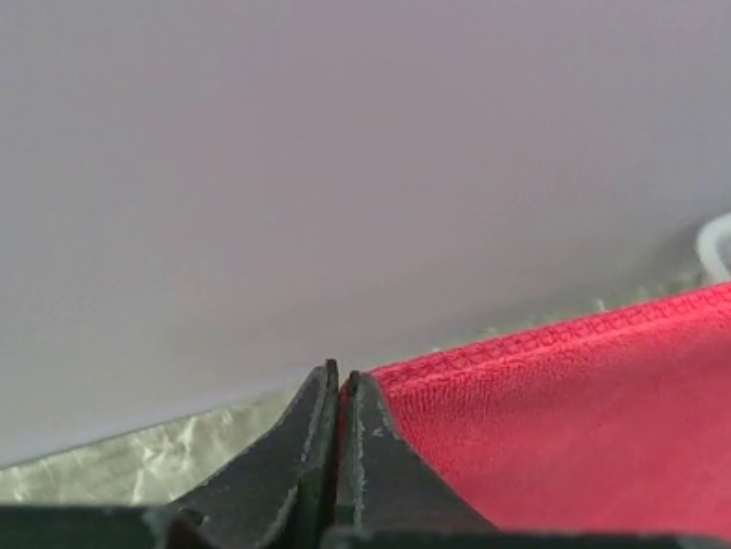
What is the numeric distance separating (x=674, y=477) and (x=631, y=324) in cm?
5.9

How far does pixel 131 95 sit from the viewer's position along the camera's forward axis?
0.270 m

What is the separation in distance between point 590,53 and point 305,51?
5.85 inches

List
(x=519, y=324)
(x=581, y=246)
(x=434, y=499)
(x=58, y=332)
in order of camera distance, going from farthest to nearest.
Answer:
(x=519, y=324), (x=581, y=246), (x=58, y=332), (x=434, y=499)

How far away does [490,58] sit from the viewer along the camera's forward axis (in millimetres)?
328

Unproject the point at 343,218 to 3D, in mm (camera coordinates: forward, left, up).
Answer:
(380, 11, 29)

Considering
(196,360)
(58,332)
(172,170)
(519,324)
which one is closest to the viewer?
(172,170)

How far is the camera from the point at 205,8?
0.253 meters

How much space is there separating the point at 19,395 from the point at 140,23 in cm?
23.4

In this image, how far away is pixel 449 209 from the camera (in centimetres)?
41.1

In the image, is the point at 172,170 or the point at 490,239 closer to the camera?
the point at 172,170

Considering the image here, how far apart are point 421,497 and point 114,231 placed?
0.269 m

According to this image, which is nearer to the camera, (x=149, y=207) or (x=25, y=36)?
(x=25, y=36)

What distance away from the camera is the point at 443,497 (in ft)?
0.274

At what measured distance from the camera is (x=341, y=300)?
0.442 m

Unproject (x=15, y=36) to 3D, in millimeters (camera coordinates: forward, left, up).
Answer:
(235, 112, 76)

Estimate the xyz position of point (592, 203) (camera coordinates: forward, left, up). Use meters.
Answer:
(0.473, -0.148, 0.046)

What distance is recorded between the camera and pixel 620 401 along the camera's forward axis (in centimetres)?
17.6

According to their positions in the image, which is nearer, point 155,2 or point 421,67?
point 155,2

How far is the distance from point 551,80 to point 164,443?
1.020 ft

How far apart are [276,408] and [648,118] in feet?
0.957

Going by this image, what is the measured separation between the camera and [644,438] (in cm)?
18.6

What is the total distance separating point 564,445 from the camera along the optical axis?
0.177 metres
